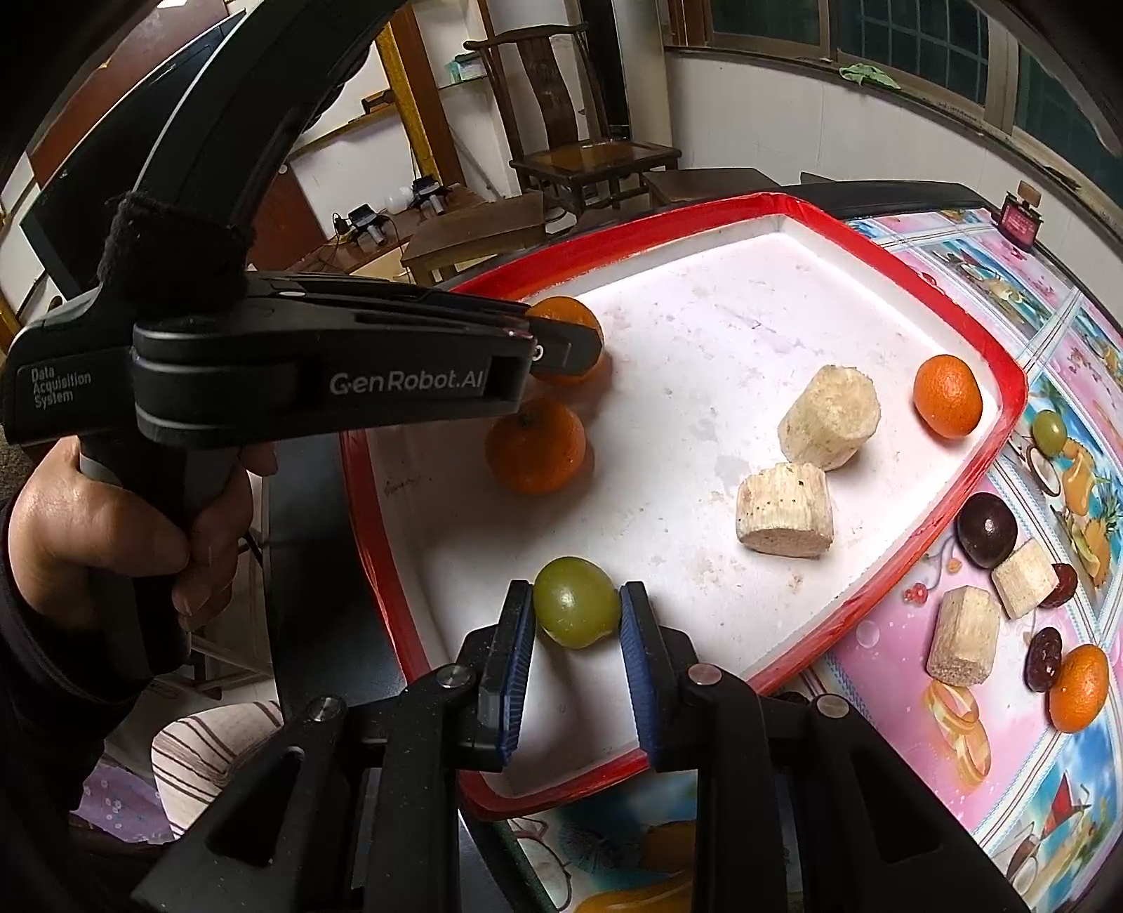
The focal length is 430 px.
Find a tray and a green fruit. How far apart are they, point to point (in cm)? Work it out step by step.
Tray: pixel (723, 303), depth: about 20.3 cm
Green fruit: pixel (575, 594), depth: about 11.4 cm
Offset in the image plane: about 14.6 cm
Depth offset = 20.3 - 11.4 = 8.9 cm
Total distance = sqrt(offset in the image plane^2 + depth offset^2) = sqrt(14.6^2 + 8.9^2) = 17.1 cm
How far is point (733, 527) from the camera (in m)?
0.14
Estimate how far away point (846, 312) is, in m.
0.19
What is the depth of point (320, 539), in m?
0.17
